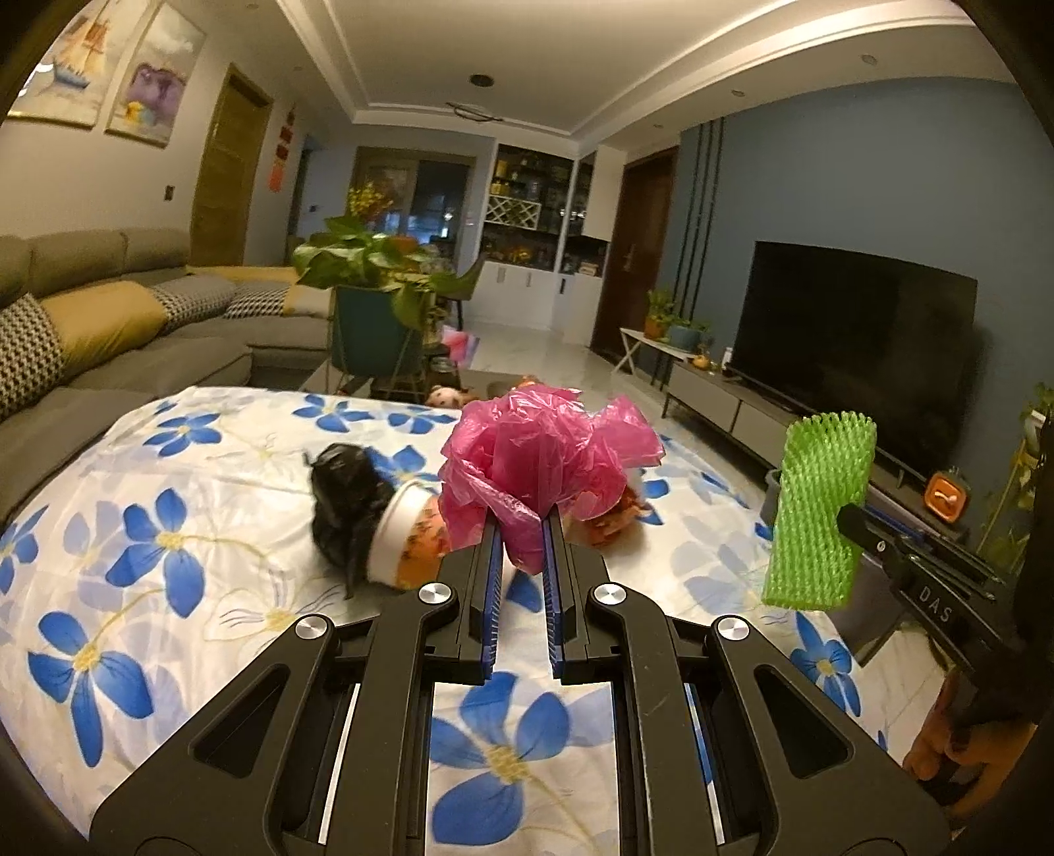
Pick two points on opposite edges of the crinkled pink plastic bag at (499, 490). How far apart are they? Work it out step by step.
Real span ≈ 5.5 cm
Edges: (450, 534), (588, 413)
Apparent span = √((588 - 450)² + (534 - 413)²) = 184 px
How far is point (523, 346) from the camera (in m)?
3.92
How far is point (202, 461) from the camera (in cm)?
26.6
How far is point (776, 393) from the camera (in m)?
1.84
